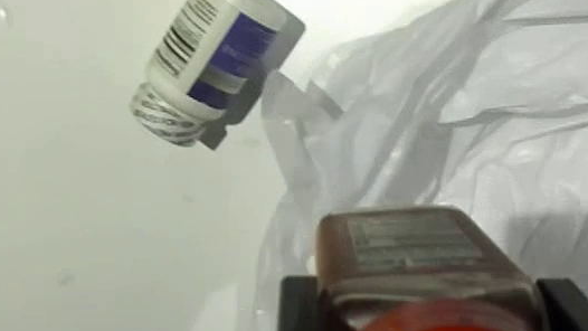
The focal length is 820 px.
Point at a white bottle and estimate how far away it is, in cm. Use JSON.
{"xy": [228, 22], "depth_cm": 38.7}
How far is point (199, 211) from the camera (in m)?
0.466
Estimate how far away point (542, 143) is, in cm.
39.9
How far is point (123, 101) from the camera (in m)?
0.463
